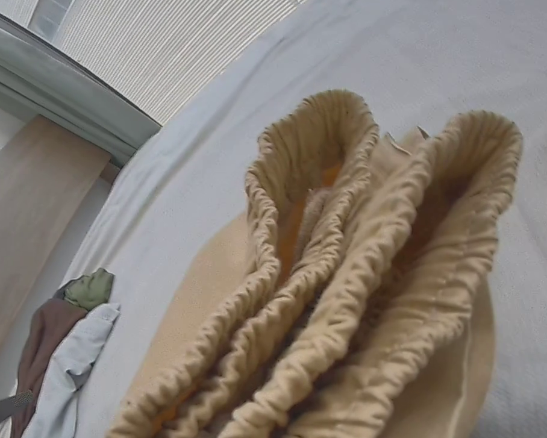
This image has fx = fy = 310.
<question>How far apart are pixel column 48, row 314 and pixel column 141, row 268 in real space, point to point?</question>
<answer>approx 8.7 inches</answer>
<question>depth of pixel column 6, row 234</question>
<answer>I'd estimate 31.8 inches.</answer>
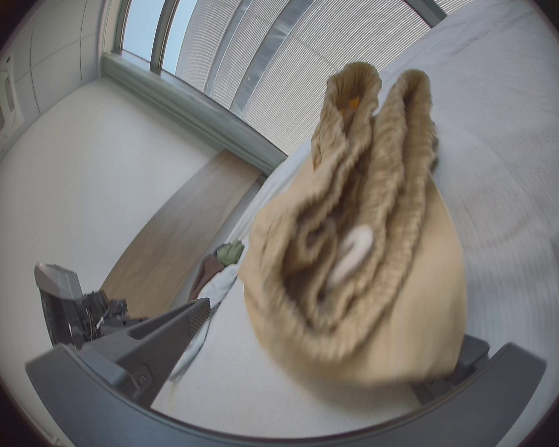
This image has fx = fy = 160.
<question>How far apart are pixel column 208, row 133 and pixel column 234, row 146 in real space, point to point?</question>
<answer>approx 10.3 inches</answer>
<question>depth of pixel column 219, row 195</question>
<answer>I'd estimate 43.9 inches.</answer>
